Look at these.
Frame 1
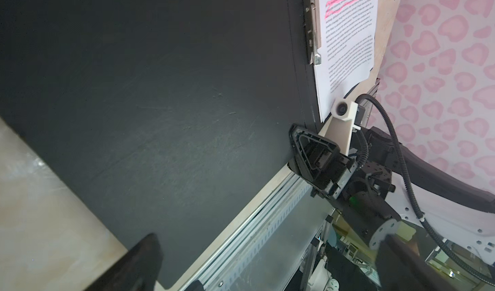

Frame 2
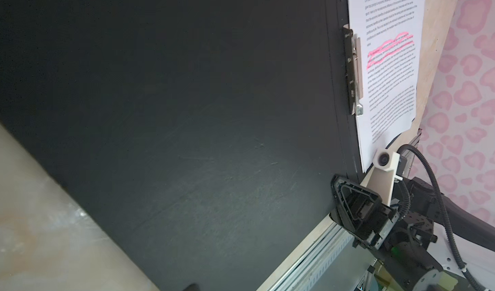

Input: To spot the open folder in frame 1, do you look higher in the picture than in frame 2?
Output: yes
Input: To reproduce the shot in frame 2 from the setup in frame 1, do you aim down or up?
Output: up
